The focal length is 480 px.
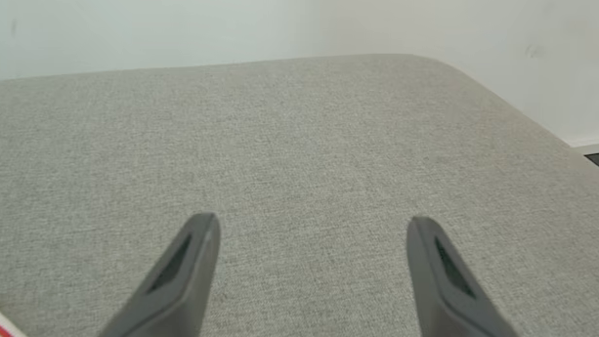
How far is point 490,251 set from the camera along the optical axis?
0.236m

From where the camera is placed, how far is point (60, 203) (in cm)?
25.0

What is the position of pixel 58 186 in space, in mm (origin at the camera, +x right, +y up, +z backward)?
(-129, -10, -261)

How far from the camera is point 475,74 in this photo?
73.2cm

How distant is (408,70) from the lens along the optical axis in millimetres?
455

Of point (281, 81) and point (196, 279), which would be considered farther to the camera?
point (281, 81)

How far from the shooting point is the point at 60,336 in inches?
7.29

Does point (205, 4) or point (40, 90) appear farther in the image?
point (205, 4)

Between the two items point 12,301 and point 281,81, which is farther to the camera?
point 281,81

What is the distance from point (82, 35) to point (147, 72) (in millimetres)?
213

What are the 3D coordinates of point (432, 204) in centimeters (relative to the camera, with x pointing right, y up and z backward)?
(7.4, -2.0, -26.4)

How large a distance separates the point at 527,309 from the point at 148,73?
353 mm

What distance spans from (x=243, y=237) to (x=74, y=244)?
0.078 m

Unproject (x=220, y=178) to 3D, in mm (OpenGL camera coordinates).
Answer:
(-45, -6, -274)

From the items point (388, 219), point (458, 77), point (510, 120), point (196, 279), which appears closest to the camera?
point (196, 279)

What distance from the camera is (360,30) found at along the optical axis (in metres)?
0.657

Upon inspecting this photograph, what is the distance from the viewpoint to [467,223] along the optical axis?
0.254 meters

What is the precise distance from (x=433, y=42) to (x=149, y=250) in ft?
1.892

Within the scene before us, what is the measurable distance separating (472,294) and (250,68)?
0.383 meters

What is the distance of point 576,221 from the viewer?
0.263 meters

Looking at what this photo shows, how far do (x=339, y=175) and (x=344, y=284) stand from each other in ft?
0.280

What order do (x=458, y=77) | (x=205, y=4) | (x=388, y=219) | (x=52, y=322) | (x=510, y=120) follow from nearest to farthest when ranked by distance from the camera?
(x=52, y=322)
(x=388, y=219)
(x=510, y=120)
(x=458, y=77)
(x=205, y=4)

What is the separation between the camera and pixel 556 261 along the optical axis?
234 millimetres
